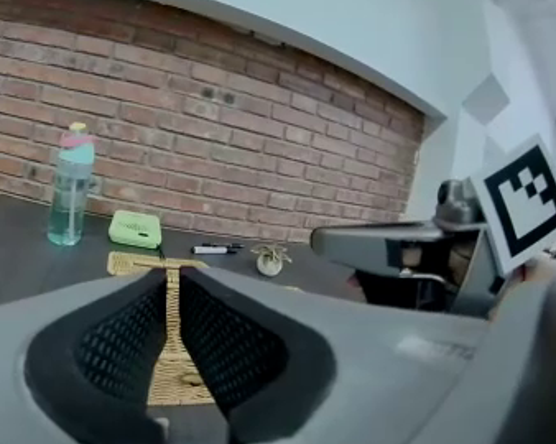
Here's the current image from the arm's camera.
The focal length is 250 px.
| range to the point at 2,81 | 12.7 in |
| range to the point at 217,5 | 19.2 in |
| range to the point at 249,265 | 27.8 in |
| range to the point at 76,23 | 15.0 in |
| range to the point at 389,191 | 49.3 in |
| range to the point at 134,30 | 18.9 in |
